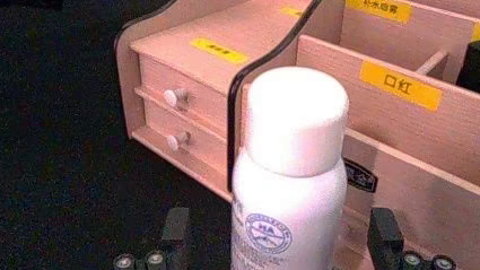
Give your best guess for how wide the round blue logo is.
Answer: 1.8 cm
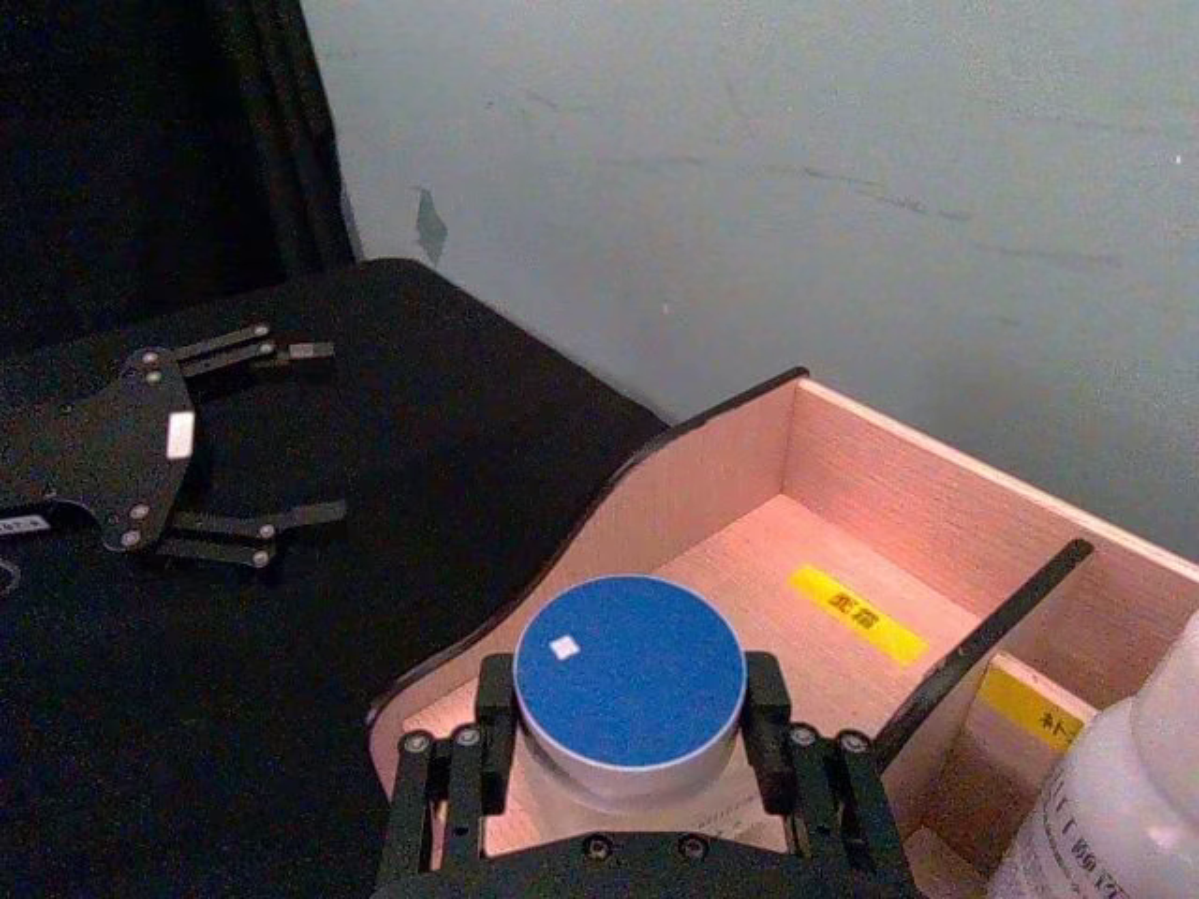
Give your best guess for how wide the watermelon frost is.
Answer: 4.6 cm
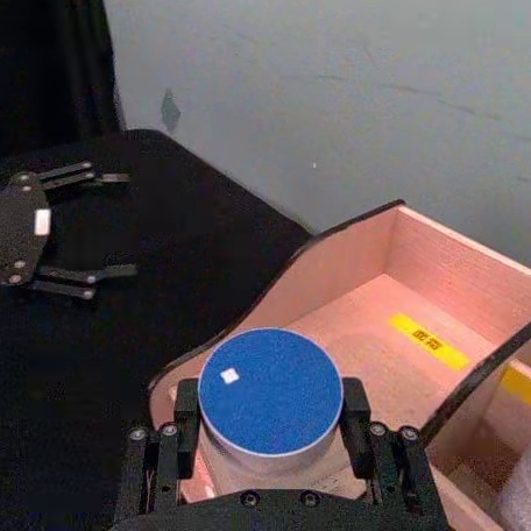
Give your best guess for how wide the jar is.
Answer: 4.5 cm
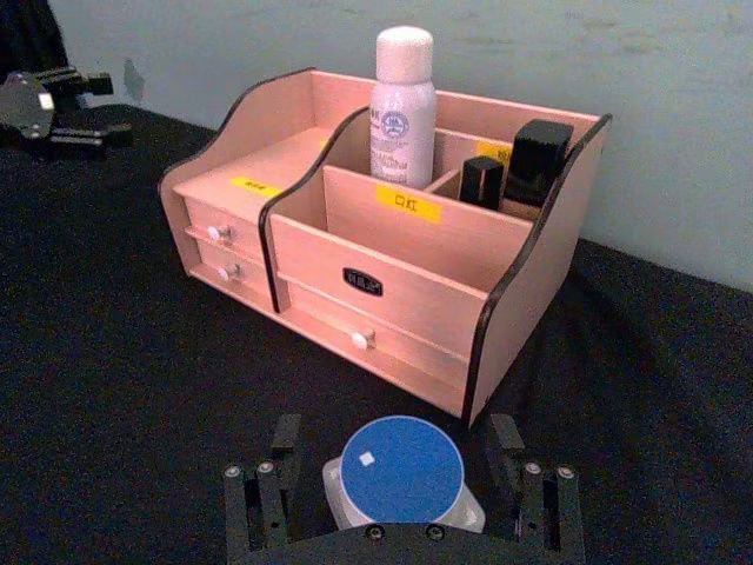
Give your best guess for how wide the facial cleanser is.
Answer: 4.3 cm
